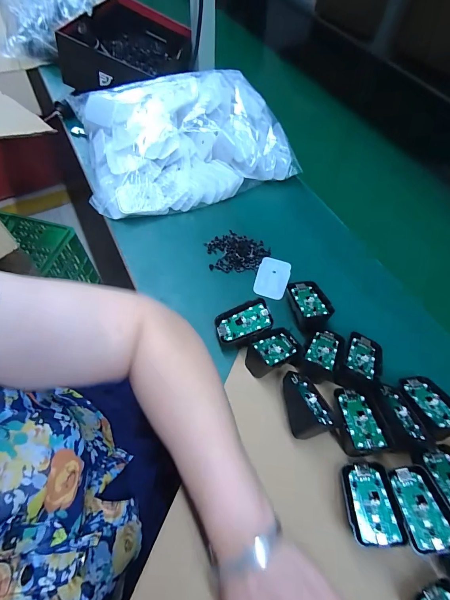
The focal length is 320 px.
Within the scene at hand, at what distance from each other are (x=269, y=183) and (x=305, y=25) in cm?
86.2

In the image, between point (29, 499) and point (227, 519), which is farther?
point (227, 519)

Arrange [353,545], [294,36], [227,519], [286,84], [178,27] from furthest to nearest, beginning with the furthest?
[294,36] > [286,84] > [178,27] > [353,545] > [227,519]

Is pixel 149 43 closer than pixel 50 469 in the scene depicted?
No

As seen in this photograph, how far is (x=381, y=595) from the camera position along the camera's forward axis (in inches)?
10.85

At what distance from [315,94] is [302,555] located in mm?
988

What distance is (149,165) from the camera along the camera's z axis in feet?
1.674

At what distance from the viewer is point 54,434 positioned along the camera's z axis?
250mm

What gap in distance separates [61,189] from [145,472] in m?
1.575

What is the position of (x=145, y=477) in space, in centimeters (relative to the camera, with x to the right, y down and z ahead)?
(-10.1, 22.8, 40.4)

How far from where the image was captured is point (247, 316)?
39.7 centimetres

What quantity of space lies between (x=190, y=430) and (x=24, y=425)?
12.7 centimetres

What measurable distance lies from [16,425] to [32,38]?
2.847 feet

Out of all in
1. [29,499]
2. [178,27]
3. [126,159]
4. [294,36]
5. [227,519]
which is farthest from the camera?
[294,36]

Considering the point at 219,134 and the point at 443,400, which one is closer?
the point at 443,400

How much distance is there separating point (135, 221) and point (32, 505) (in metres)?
0.403

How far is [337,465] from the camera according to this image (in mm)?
332

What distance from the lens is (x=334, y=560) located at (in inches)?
11.18

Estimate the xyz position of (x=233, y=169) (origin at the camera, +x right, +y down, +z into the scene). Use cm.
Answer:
(1.5, -22.6, 54.5)

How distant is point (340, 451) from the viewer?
1.112 ft

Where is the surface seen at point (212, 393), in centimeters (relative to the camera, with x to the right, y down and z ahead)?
(-1.1, 8.7, 29.3)

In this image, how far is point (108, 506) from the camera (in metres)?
0.322

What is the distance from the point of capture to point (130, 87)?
541mm
